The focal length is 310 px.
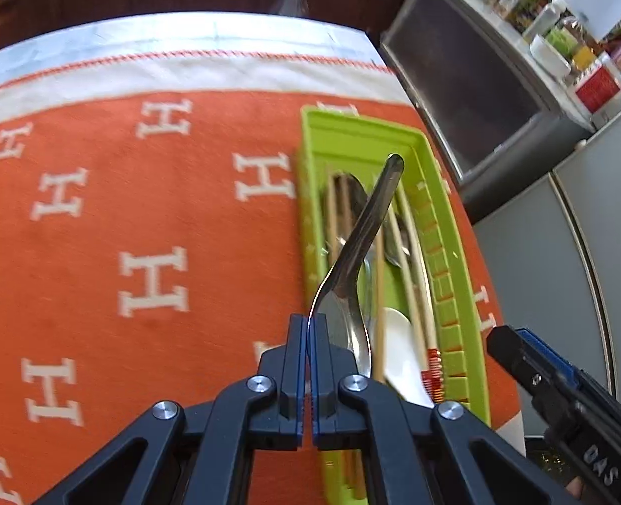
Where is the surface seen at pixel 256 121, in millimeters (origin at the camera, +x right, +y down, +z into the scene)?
(-50, -119, 260)

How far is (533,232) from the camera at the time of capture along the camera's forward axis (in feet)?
1.664

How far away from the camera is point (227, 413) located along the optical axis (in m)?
0.065

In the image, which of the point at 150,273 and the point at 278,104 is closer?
the point at 150,273

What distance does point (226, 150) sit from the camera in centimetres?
24.0

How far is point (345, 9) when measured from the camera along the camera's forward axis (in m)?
0.719

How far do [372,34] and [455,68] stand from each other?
387 millimetres

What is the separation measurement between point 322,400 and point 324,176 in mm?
210

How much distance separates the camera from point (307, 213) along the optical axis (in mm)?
209

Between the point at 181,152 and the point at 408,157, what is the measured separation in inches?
8.06

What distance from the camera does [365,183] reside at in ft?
0.882

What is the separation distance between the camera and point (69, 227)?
6.95 inches

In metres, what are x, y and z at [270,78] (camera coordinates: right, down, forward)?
(-0.043, -0.185, 0.289)

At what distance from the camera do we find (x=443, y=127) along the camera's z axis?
0.684 metres

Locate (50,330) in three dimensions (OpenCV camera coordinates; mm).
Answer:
(-176, 56, 149)

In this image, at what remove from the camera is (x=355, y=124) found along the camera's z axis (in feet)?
0.787

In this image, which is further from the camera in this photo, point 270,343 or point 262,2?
point 262,2

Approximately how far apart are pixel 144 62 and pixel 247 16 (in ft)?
0.596

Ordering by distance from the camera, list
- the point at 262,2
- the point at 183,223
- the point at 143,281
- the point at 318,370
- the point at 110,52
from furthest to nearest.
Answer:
the point at 262,2 → the point at 110,52 → the point at 183,223 → the point at 143,281 → the point at 318,370

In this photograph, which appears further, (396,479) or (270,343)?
(270,343)

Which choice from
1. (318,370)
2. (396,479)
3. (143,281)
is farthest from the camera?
(143,281)

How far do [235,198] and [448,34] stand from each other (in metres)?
0.747

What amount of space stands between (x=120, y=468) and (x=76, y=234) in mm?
194
